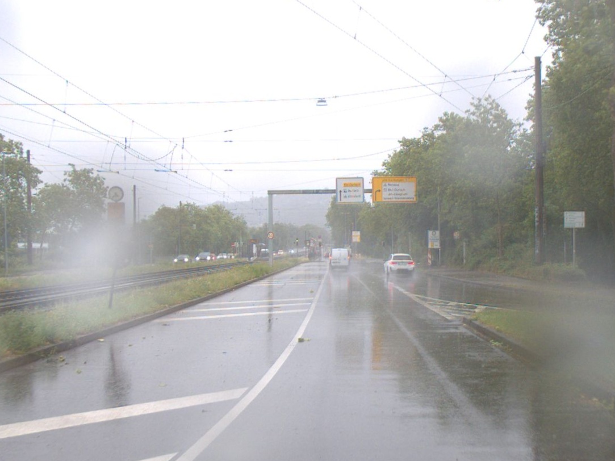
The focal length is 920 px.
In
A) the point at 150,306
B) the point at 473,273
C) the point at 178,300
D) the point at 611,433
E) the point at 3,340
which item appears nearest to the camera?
the point at 611,433

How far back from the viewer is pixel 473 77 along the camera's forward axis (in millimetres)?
71827

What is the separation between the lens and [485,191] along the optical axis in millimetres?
69068

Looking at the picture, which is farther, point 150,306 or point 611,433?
point 150,306

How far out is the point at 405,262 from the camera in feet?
192

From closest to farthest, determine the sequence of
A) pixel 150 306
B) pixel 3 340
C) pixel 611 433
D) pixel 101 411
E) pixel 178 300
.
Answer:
pixel 611 433
pixel 101 411
pixel 3 340
pixel 150 306
pixel 178 300

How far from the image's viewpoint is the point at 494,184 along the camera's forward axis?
59.0 metres

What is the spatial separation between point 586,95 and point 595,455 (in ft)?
134

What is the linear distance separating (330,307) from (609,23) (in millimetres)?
62728

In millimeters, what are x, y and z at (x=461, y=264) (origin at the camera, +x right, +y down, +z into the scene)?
(12808, 2687, 75663)

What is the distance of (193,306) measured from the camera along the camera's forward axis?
84.8 feet

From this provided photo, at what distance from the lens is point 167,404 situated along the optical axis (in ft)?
30.6

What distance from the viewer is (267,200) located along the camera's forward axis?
2928 inches

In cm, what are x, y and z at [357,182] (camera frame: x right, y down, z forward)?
(404, -367, 7395)

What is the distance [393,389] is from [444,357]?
4.74 m

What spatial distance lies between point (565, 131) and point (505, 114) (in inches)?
402

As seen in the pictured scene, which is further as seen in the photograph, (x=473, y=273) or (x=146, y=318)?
(x=473, y=273)

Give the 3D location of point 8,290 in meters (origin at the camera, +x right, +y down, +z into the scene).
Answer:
(-11.48, 2.24, 36.38)

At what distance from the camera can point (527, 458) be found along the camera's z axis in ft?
22.3

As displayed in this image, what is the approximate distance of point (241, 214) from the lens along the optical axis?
2903 inches

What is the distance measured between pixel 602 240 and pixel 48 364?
70.4 m

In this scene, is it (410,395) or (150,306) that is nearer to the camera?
(150,306)

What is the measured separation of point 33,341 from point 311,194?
61298 millimetres
